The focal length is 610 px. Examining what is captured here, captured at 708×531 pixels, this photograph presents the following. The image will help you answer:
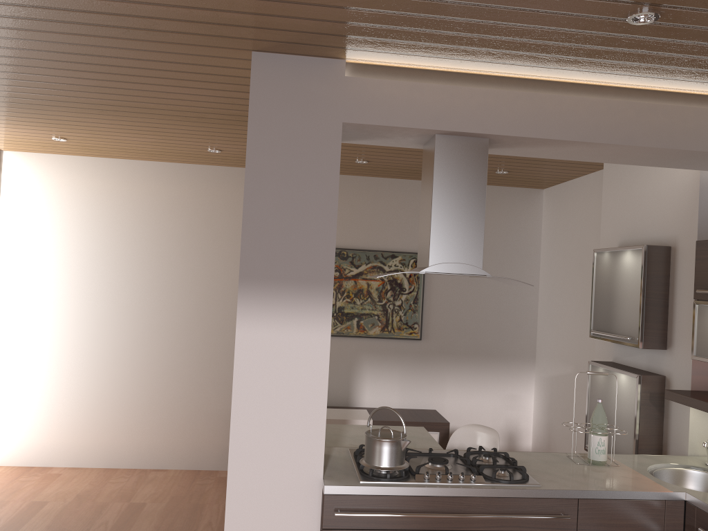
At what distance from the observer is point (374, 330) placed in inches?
220

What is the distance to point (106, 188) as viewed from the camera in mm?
5365

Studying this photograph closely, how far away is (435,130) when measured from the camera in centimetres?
269

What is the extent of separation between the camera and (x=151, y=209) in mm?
5405

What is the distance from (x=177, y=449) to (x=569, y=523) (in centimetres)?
375

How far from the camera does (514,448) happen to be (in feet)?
18.8

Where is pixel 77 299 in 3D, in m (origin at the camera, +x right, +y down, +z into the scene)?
(-2.40, 0.29, 5.33)

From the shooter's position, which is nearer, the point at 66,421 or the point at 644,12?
the point at 644,12

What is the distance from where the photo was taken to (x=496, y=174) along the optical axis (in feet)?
16.9

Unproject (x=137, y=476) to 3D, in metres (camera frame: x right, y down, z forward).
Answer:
(-1.83, 1.78, 5.17)

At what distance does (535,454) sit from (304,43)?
2.30 m

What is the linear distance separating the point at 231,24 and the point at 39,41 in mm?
928

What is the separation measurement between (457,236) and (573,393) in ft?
9.26

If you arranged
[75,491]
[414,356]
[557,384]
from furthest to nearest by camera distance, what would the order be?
[414,356] → [557,384] → [75,491]

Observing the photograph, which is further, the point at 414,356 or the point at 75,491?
the point at 414,356

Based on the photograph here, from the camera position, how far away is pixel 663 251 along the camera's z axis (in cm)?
355

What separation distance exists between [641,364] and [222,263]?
11.3 feet

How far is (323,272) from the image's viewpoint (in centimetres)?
262

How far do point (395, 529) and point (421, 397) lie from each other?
3114 millimetres

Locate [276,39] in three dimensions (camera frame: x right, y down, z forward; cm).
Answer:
(-31, -90, 246)

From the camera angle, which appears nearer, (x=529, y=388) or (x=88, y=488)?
(x=88, y=488)

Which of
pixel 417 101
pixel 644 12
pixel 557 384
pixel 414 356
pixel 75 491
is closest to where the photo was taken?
pixel 644 12

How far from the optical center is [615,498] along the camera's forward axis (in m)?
2.66
